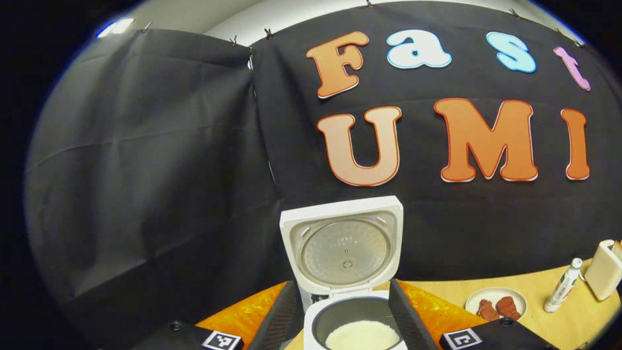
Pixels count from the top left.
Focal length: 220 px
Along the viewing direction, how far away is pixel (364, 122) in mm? I'd estimate 728 mm.
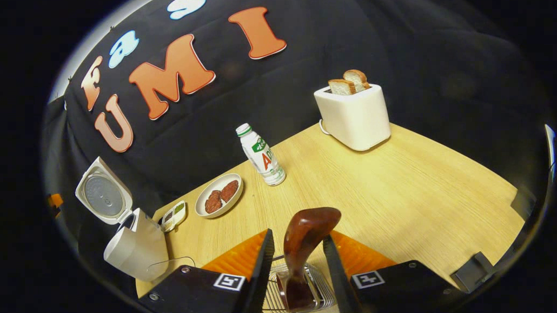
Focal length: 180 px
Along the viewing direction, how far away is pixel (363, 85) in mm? I'd estimate 317 mm.
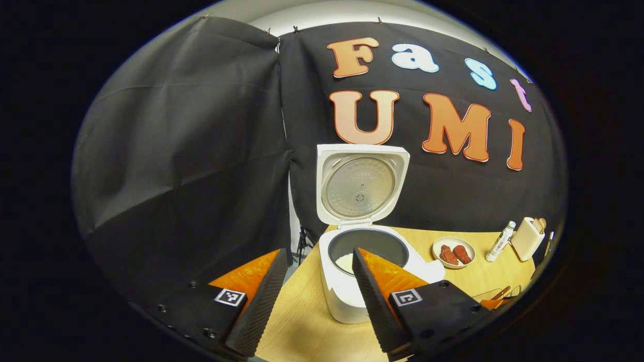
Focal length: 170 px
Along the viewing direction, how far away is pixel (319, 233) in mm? I'd estimate 1132 mm.
